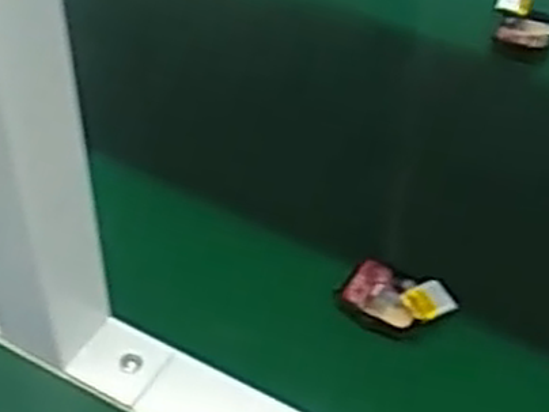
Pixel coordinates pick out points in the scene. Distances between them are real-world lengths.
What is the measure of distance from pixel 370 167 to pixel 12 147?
540mm

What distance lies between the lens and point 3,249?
1.475 ft

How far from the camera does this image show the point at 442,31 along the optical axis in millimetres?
827

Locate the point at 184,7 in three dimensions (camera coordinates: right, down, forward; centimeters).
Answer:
(-7.1, -15.7, 81.8)

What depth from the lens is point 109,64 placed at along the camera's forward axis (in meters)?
0.820

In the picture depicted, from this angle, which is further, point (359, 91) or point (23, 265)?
point (359, 91)

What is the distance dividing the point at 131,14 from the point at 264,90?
12.6cm

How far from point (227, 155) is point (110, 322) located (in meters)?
0.374

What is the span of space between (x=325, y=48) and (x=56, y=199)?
1.464ft

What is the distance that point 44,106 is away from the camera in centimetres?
40.1

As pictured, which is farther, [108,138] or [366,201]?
[366,201]

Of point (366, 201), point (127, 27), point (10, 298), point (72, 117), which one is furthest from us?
point (366, 201)

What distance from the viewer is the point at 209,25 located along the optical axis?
0.829 meters

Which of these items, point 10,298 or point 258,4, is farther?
point 258,4

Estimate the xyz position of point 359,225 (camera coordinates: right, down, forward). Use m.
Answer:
(0.077, 0.017, 0.942)

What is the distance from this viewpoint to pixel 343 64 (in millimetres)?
849

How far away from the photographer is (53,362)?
496 millimetres

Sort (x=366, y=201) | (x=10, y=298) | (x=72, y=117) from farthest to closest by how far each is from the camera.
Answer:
1. (x=366, y=201)
2. (x=10, y=298)
3. (x=72, y=117)

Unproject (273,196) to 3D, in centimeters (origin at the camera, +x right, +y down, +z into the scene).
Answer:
(-0.1, -0.8, 90.2)

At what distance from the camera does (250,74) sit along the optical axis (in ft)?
2.791

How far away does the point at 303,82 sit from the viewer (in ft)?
2.808

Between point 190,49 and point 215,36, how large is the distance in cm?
2.3

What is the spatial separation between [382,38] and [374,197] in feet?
0.515
